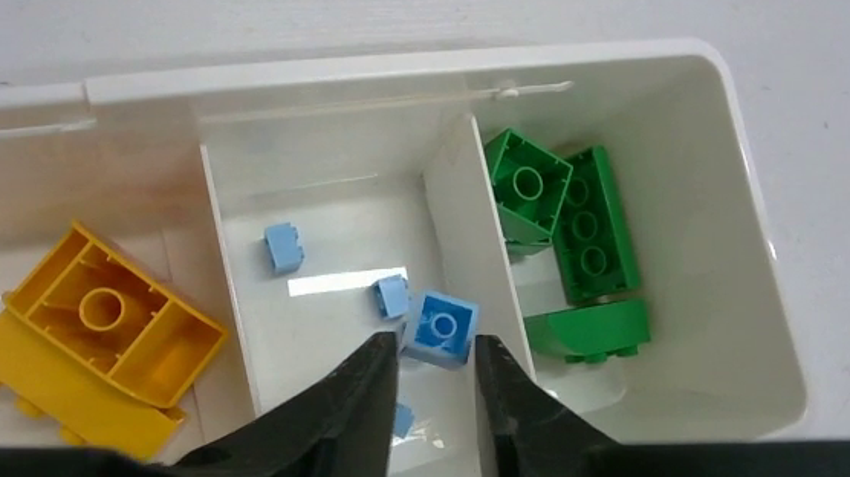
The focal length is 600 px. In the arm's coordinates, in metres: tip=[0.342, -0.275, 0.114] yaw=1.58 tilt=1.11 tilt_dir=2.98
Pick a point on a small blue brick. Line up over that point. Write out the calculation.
Small blue brick: at (407, 422)
Going straight down, the gripper lands at: (440, 347)
Offset right in the image ≈ 0.012 m, ignoring height (the point only appears left of the landing spot because of the viewpoint)
Offset up in the image ≈ -0.022 m
Image right, in the arm's axes = (cos(yaw), sin(yaw)) = (cos(1.58), sin(1.58)) = (-0.009, 1.000)
Image up, in the arm's axes = (-sin(yaw), cos(yaw)) = (-1.000, -0.009)
Move = offset right × image right + offset up × image up = 0.012 × (-0.009, 1.000) + (-0.022) × (-1.000, -0.009) = (0.022, 0.012) m
Goal = tip + move = (0.342, -0.275) + (0.022, 0.012) = (0.364, -0.263) m
Length of the move = √(0.022² + 0.012²) = 0.025 m
Lined up already (within 0.02 m)? 0.025 ≥ 0.02, so no
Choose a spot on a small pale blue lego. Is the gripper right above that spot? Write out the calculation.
Small pale blue lego: at (282, 236)
Going straight down, the gripper lands at: (440, 347)
Offset right in the image ≈ -0.039 m
Offset up in the image ≈ 0.047 m
Image right, in the arm's axes = (cos(yaw), sin(yaw)) = (cos(1.58), sin(1.58)) = (-0.009, 1.000)
Image up, in the arm's axes = (-sin(yaw), cos(yaw)) = (-1.000, -0.009)
Move = offset right × image right + offset up × image up = -0.039 × (-0.009, 1.000) + 0.047 × (-1.000, -0.009) = (-0.047, -0.039) m
Goal = tip + move = (0.342, -0.275) + (-0.047, -0.039) = (0.295, -0.314) m
Length of the move = √((-0.047)² + (-0.039)²) = 0.061 m
Lined up (within 0.02 m)? 0.061 ≥ 0.02, so no
